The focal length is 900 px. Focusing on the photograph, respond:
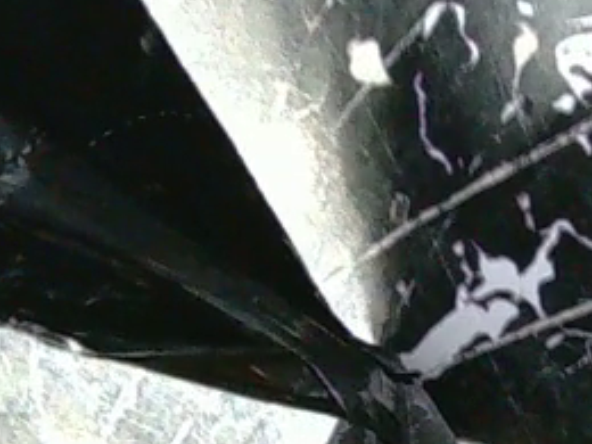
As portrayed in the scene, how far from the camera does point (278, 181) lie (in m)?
0.143

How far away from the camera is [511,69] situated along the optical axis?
0.109 metres

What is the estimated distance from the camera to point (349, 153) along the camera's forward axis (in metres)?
0.131

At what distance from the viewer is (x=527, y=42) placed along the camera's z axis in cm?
10.6

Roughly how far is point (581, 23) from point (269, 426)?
0.347ft

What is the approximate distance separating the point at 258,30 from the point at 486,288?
49 millimetres

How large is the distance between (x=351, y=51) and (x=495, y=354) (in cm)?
5.0

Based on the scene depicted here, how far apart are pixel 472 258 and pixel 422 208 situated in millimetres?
10

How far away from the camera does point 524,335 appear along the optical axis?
0.418ft

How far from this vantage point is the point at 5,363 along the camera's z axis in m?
0.230

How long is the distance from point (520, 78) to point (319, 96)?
0.103ft

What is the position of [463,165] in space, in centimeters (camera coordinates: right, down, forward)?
(2.3, -0.8, 12.0)

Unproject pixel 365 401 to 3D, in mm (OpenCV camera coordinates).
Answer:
(10, 26, 128)

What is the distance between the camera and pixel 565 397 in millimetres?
128

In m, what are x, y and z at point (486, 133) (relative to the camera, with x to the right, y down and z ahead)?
(0.025, -0.012, 0.116)

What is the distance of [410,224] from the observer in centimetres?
13.0

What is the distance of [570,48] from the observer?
10.3 centimetres
